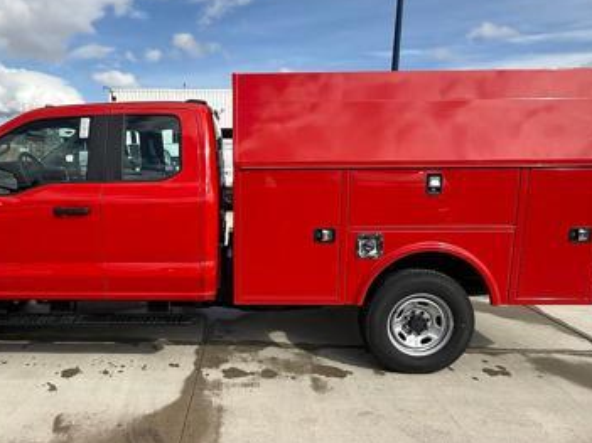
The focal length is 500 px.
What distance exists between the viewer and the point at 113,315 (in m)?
3.83

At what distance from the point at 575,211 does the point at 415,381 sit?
1.71 m

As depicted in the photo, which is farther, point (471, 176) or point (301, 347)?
point (301, 347)

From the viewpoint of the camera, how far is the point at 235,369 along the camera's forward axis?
13.0 ft

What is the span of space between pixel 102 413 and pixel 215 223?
1548 millimetres

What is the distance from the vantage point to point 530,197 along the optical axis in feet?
12.7

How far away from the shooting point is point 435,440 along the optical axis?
3.22m

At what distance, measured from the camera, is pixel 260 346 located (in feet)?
14.6

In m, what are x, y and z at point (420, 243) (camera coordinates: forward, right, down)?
(3.88, 0.90, 0.16)

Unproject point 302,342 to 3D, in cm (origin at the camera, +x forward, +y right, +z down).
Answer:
(460, 3, 111)

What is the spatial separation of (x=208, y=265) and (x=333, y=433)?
57.3 inches

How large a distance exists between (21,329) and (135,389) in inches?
71.6

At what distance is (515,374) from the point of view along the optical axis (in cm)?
424

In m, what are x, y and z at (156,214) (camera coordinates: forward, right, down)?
(3.61, -1.06, -0.05)

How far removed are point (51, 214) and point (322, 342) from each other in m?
2.62

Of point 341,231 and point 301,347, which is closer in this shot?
point 341,231

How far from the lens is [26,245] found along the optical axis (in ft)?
11.6

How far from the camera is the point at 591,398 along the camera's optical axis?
13.0 ft

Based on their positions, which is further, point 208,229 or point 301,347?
point 301,347

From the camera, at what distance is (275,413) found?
335 centimetres

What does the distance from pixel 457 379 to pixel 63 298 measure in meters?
3.15
